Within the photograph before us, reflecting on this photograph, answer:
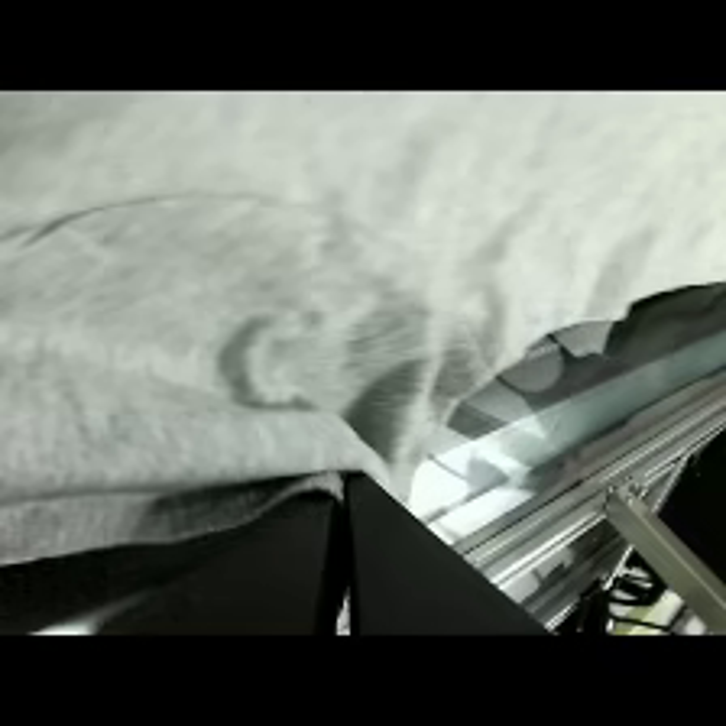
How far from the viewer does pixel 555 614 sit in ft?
1.898

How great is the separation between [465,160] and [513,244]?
0.048 m

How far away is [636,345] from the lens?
431 mm

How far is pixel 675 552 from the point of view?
1.451 feet

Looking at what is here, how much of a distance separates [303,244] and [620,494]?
0.372 metres

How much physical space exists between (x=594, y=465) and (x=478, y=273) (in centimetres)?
30.8

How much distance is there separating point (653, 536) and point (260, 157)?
387mm

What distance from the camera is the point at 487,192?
0.214 meters

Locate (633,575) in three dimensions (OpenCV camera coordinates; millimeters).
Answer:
(244, 165, 644)

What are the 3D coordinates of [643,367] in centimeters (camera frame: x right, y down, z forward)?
(17.0, -0.4, 43.3)

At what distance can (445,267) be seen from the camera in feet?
0.698

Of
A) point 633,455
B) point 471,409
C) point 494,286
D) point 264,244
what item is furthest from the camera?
point 633,455

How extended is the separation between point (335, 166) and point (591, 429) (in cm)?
30.5

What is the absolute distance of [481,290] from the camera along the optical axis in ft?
0.760

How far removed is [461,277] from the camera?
22.2 cm

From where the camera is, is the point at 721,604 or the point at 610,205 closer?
the point at 610,205

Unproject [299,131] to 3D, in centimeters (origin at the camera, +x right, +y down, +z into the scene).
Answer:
(-0.8, -4.8, 15.1)

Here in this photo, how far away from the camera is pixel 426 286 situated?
0.207 meters

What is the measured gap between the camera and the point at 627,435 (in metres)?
0.532

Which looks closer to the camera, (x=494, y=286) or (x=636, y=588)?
(x=494, y=286)

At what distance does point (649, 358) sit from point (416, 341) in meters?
0.273

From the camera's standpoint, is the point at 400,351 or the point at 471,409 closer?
the point at 400,351

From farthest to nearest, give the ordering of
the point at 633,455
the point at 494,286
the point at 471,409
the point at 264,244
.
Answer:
the point at 633,455 > the point at 471,409 > the point at 494,286 > the point at 264,244
